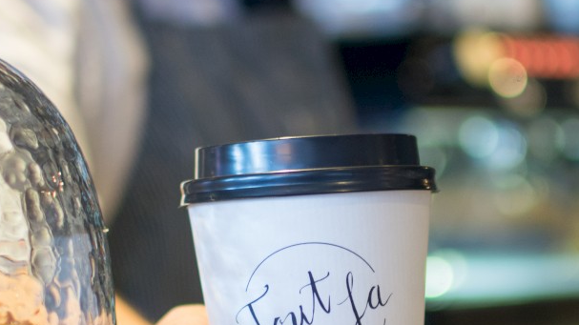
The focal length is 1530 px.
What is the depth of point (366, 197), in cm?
52.7
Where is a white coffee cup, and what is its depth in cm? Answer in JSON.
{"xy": [320, 306], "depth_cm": 53.1}
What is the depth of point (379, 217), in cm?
53.2
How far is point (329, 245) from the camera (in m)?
0.527
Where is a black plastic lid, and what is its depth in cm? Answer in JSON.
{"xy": [308, 167], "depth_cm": 51.9}
